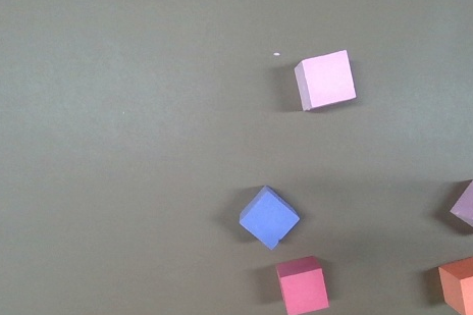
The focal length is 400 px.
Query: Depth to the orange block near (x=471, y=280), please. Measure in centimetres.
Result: 55.5 cm or so.
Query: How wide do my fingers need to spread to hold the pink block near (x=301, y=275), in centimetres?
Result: Just about 6.0 cm.
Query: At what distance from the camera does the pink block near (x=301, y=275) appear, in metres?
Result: About 0.549 m.
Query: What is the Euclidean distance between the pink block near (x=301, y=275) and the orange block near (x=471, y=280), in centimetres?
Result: Close to 24.3 cm.
